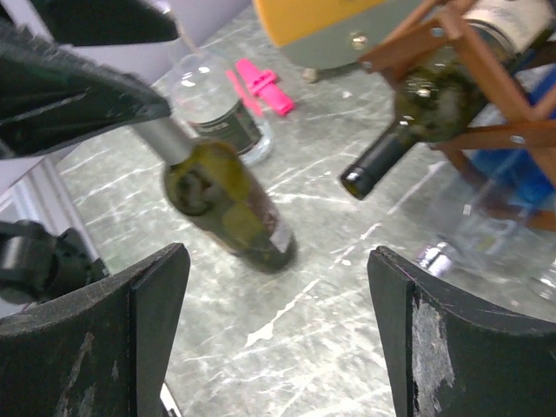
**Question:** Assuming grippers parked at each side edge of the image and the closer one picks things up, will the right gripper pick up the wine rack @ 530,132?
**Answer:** Yes

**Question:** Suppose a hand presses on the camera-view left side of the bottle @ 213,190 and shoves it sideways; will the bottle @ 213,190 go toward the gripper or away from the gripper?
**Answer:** Toward the gripper

